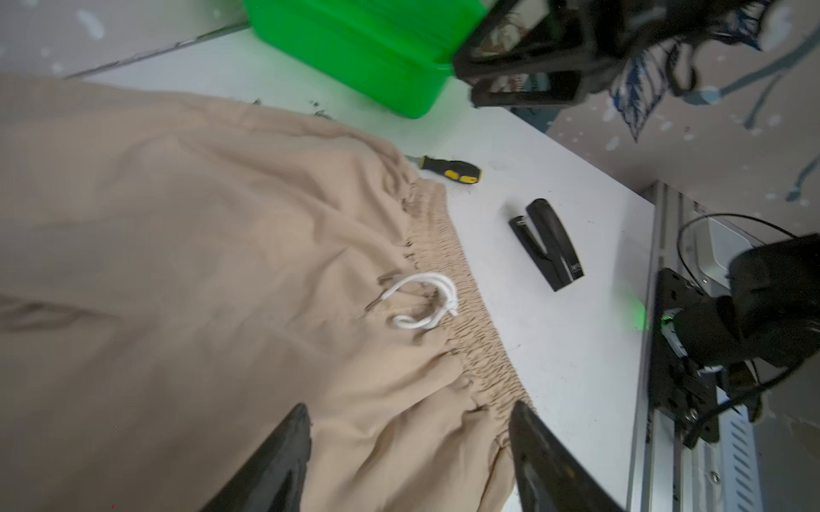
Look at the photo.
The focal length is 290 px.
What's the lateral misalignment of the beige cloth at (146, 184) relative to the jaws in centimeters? Left 26.1 centimetres.
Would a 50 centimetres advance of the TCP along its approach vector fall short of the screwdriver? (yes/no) No.
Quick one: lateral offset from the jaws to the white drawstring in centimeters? Right 2.5 centimetres.
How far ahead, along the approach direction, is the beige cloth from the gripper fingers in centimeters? 22.9 centimetres.
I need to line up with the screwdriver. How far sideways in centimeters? Right 6.6 centimetres.
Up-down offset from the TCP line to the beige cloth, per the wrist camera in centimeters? Up 1.3 centimetres.
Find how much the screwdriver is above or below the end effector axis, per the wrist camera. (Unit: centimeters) Up 0.4 centimetres.
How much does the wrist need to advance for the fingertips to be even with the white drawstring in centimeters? 17.4 centimetres.
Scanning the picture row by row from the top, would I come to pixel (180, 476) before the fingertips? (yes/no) No.
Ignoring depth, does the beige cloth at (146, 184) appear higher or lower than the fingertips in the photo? Higher.
